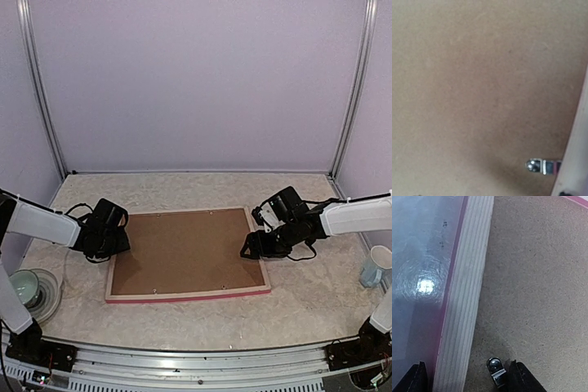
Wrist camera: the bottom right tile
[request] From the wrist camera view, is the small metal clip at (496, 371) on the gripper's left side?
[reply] No.
